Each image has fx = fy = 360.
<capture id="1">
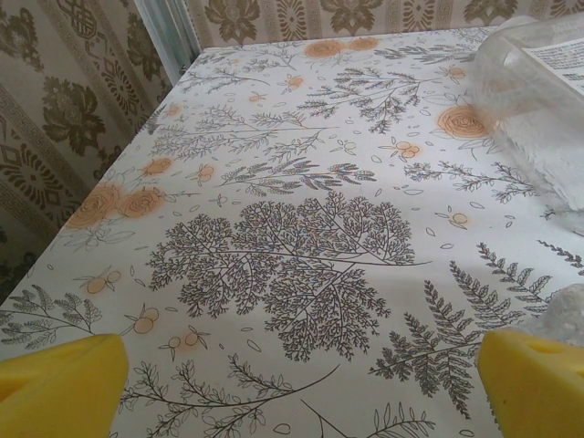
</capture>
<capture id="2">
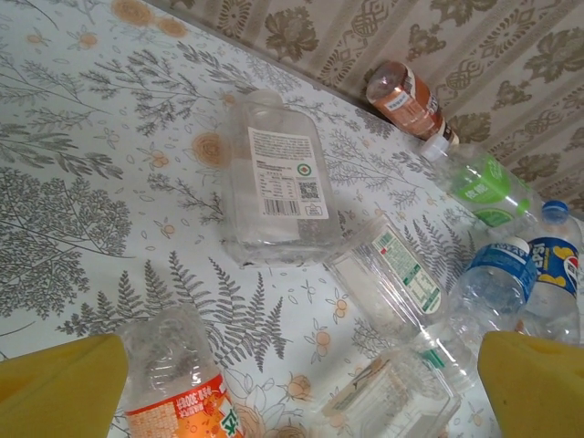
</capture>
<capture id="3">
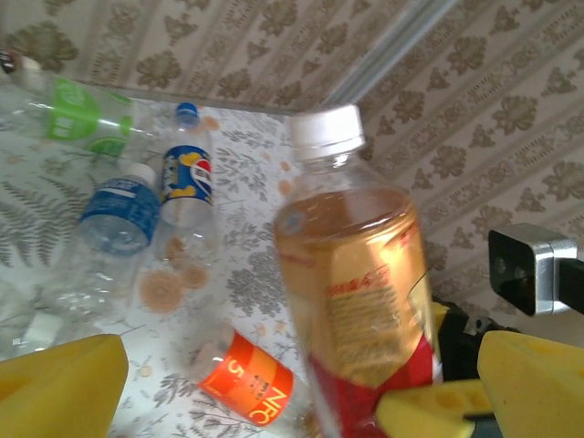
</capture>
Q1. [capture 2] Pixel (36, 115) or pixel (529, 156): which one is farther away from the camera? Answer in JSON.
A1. {"result": "pixel (529, 156)"}

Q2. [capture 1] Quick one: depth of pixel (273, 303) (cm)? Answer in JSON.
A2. {"result_cm": 18.5}

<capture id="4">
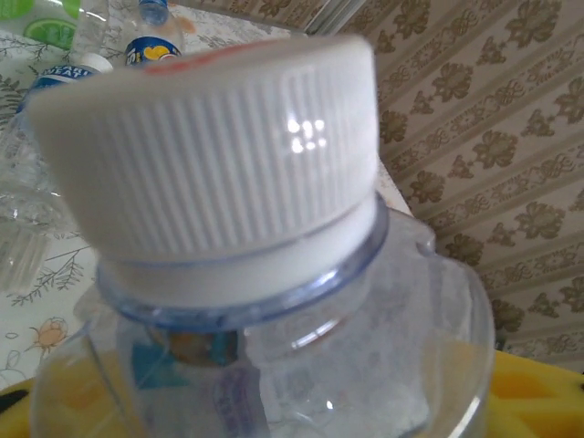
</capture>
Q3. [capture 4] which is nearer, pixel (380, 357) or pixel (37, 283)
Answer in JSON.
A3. {"result": "pixel (380, 357)"}

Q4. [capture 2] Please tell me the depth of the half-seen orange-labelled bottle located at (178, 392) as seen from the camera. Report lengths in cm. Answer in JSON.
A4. {"result_cm": 19.1}

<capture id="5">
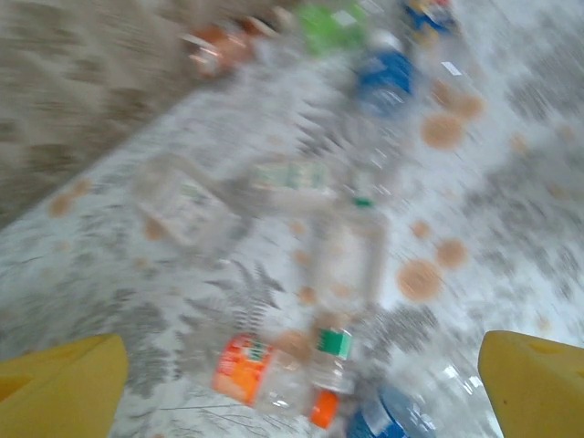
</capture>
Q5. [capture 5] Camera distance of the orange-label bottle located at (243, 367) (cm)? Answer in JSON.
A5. {"result_cm": 31.9}

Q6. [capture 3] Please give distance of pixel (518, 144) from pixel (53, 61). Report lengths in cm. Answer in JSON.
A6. {"result_cm": 69.8}

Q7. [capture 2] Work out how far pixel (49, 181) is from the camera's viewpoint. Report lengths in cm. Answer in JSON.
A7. {"result_cm": 26.4}

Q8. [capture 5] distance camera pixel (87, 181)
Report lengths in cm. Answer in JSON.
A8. {"result_cm": 52.3}

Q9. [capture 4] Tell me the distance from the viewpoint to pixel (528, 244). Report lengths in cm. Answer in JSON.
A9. {"result_cm": 60.3}

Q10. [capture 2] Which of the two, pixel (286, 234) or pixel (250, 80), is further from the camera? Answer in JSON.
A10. {"result": "pixel (250, 80)"}

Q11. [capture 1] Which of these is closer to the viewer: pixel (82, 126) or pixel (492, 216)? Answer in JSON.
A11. {"result": "pixel (492, 216)"}

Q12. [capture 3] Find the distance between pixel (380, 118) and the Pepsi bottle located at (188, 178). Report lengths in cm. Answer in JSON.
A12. {"result_cm": 51.8}

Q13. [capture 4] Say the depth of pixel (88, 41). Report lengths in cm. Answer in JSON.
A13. {"result_cm": 33.5}

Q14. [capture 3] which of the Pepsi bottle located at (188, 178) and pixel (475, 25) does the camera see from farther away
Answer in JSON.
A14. {"result": "pixel (475, 25)"}

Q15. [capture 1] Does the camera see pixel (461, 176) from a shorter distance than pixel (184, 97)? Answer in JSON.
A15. {"result": true}

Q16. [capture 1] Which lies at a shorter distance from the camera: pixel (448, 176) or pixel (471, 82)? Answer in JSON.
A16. {"result": "pixel (448, 176)"}

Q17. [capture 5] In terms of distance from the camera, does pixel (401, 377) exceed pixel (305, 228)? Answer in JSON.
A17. {"result": false}

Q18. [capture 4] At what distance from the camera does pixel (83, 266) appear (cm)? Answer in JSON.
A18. {"result_cm": 27.2}

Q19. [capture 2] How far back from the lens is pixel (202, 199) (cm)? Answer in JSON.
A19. {"result_cm": 31.0}

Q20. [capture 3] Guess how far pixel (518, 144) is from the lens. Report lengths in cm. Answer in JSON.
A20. {"result_cm": 60.3}

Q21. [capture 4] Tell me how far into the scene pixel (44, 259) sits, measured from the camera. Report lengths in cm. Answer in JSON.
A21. {"result_cm": 25.7}

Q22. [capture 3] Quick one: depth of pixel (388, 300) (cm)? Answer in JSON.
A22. {"result_cm": 14.5}

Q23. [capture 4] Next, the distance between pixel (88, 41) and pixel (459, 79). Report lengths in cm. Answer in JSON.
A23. {"result_cm": 56.1}

